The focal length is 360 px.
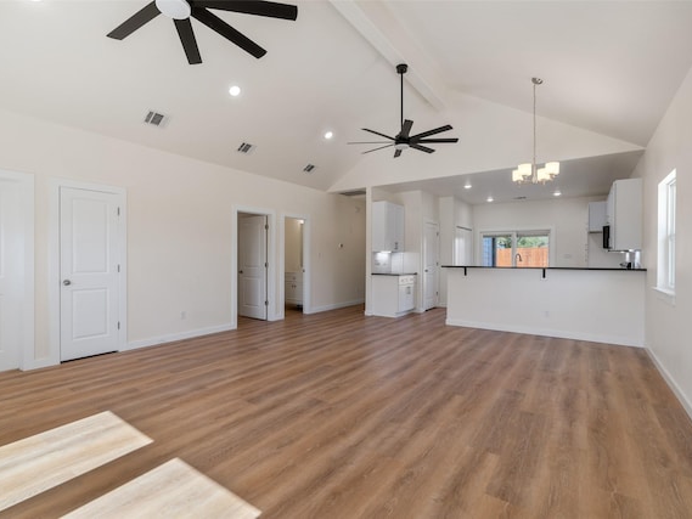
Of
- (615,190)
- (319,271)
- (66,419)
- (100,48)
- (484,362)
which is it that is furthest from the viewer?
(319,271)

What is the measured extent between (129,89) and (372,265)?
5.19m

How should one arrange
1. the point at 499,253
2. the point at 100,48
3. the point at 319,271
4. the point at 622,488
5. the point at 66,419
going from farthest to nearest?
the point at 499,253 → the point at 319,271 → the point at 100,48 → the point at 66,419 → the point at 622,488

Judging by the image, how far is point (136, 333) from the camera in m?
4.82

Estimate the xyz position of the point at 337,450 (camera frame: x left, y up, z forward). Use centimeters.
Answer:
(6, -123, 229)

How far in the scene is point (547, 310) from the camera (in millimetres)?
5726

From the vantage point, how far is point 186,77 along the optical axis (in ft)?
13.2

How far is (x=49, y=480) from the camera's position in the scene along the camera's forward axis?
1.94 meters

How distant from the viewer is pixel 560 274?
5664mm

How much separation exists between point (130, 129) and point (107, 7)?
66.4 inches

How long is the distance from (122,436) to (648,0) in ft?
14.9

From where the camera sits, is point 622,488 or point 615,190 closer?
point 622,488

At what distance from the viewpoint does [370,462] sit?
2160 mm

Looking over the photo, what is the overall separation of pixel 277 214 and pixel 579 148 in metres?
5.08

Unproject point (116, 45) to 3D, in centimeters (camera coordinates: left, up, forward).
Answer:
(225, 209, 340)

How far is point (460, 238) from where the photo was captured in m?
9.07

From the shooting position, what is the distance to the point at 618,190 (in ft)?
16.9

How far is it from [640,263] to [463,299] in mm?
2568

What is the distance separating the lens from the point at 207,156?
5533 millimetres

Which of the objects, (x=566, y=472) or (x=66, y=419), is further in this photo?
(x=66, y=419)

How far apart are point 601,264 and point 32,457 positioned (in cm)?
974

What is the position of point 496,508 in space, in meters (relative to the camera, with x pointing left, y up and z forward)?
(-0.74, -1.23, 1.78)

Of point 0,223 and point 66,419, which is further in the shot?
point 0,223
